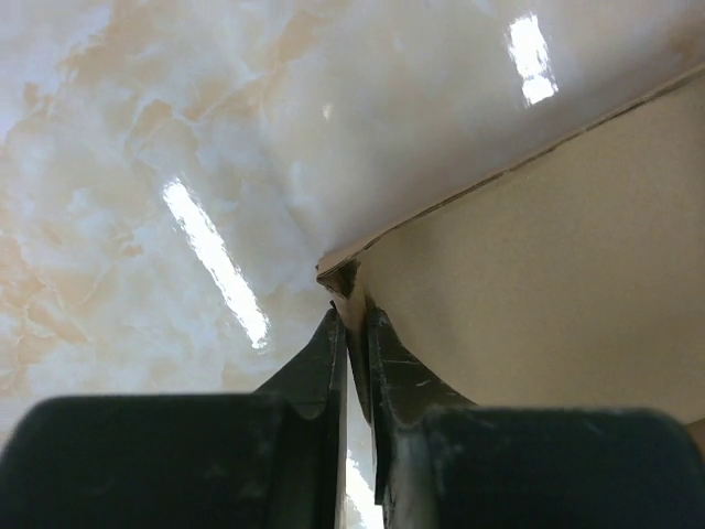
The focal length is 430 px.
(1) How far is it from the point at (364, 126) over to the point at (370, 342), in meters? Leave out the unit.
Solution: 0.065
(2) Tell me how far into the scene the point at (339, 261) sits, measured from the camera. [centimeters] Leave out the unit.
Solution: 14.2
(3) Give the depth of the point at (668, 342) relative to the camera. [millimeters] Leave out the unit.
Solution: 158
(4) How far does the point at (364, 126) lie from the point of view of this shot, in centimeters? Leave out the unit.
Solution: 13.2
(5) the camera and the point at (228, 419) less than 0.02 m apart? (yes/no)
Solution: No
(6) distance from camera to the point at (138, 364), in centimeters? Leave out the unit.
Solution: 16.3
